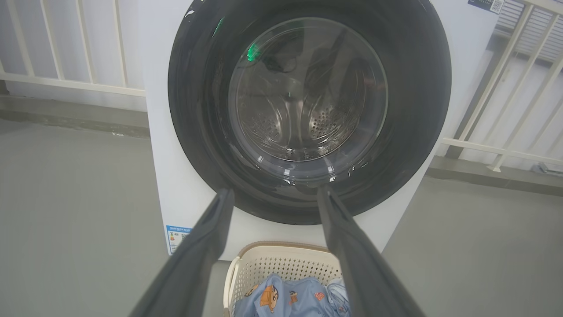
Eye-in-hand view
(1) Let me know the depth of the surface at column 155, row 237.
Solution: Approximately 68.0 cm.
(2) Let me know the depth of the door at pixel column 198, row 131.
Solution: Somewhere near 41.1 cm.
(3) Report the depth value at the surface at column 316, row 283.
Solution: It's roughly 52.6 cm from the lens.
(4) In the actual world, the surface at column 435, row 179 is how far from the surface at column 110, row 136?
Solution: Around 202.4 cm.
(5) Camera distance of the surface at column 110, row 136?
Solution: Roughly 123.6 cm from the viewpoint.
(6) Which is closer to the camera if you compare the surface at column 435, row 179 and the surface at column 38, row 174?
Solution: That's the surface at column 38, row 174.
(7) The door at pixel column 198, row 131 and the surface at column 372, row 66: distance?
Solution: Straight line: 34.0 cm.
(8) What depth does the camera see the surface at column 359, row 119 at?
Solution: Close to 46.3 cm.
